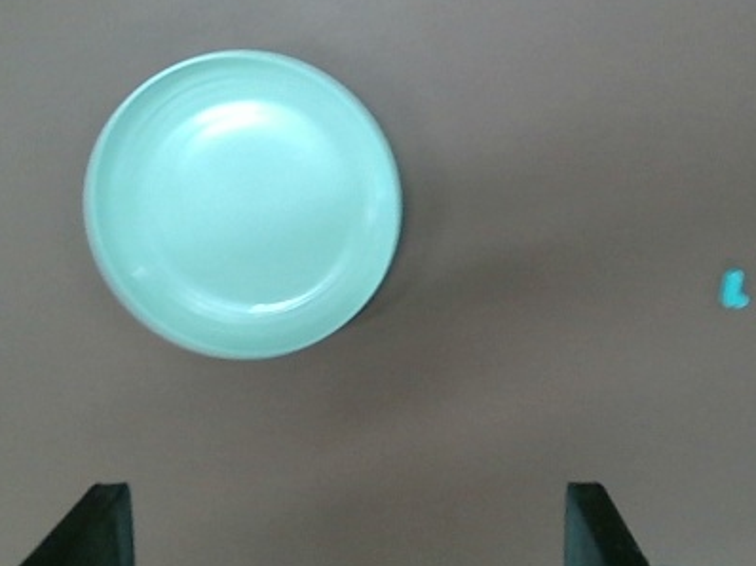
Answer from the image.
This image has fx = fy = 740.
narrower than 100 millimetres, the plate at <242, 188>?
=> Nope.
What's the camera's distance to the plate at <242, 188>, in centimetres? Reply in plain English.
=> Along the camera's viewing axis, the plate at <242, 188> is 48.6 centimetres out.
